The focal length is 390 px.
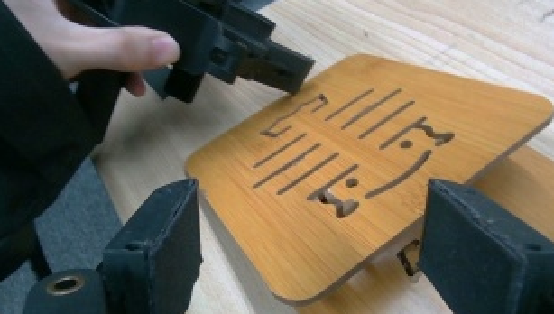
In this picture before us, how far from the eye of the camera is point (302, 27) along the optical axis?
31.0cm

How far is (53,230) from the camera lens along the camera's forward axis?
1.011m

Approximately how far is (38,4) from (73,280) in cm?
16.4

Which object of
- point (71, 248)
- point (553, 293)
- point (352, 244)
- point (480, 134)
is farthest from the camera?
point (71, 248)

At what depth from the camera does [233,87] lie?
284 millimetres

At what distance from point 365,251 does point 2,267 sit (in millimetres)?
150

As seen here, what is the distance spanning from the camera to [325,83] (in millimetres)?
246

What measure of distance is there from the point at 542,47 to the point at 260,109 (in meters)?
0.180

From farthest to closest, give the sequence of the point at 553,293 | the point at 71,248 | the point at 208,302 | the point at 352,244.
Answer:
1. the point at 71,248
2. the point at 208,302
3. the point at 352,244
4. the point at 553,293

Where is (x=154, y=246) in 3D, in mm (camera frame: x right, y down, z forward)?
(-22, 16, 68)

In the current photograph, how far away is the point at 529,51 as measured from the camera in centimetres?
24.6

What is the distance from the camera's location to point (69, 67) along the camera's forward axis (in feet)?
0.592

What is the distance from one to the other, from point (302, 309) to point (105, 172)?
0.536 feet

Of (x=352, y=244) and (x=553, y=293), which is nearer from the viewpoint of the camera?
(x=553, y=293)

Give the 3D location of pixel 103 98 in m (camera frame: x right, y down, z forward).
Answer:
(-0.101, -0.034, 0.229)

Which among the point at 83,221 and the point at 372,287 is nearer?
the point at 372,287

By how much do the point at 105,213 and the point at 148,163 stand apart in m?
0.842

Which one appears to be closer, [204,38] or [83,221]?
[204,38]

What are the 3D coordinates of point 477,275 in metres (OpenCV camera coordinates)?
(0.039, 0.023, 0.075)

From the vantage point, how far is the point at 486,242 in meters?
0.073

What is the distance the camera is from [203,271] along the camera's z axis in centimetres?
19.9

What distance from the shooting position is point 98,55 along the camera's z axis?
178 millimetres

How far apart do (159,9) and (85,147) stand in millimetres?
87
